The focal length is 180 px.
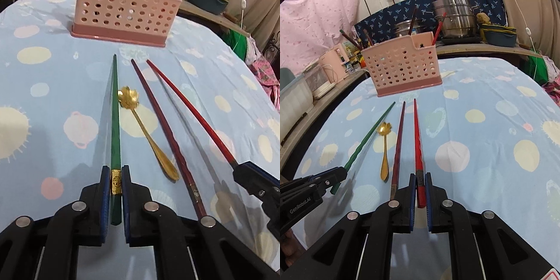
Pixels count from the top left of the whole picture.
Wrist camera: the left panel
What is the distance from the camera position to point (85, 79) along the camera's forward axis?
0.697ft

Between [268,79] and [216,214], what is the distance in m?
1.117

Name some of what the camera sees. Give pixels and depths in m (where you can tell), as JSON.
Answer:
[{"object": "gold spoon", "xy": [145, 132], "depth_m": 0.195}, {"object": "dark red chopstick", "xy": [163, 126], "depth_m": 0.206}, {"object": "pink perforated utensil basket", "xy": [125, 10], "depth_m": 0.244}, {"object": "green chopstick", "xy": [115, 120]}]

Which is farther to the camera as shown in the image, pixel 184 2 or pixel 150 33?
pixel 184 2

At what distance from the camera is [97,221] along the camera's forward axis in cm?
7.1

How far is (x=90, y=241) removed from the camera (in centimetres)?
6.5

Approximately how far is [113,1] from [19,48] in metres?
0.167

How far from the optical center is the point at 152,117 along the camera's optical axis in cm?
21.0

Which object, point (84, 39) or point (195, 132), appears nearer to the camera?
point (195, 132)

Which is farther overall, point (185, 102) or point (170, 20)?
point (170, 20)

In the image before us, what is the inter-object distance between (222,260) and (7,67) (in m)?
0.284

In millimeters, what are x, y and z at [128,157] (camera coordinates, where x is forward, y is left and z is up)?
(172, 11, -17)

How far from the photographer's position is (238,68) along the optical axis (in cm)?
39.6

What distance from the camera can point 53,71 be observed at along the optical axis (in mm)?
205

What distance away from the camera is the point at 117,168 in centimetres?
13.0

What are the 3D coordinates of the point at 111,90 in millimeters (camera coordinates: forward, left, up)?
(214, 34, 60)

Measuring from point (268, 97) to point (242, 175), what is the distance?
36.7 cm

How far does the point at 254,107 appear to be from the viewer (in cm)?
30.8
